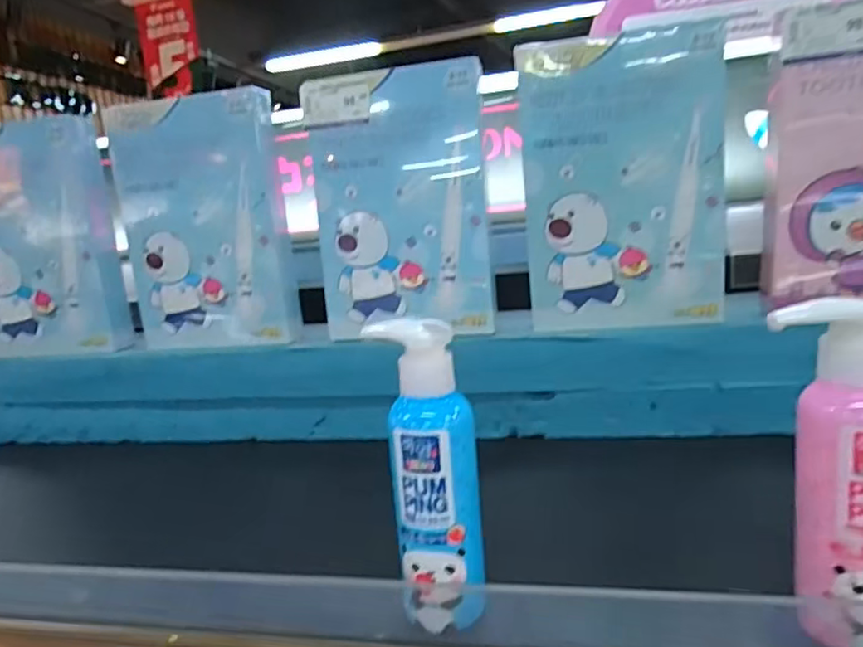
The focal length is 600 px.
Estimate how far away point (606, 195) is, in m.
0.47
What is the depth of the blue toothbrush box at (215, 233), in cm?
57.4
